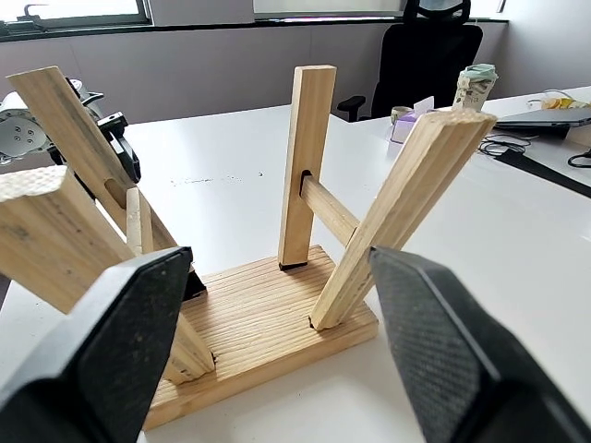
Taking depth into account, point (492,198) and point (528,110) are 66.3 centimetres apart.
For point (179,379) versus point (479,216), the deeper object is point (479,216).
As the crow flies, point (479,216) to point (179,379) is 48.0 centimetres.
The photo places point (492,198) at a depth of 49.4 centimetres.
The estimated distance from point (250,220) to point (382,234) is 32.5 centimetres.
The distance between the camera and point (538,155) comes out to 63.1 centimetres.
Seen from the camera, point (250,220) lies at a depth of 45.6 centimetres.
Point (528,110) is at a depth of 89.2 centimetres.
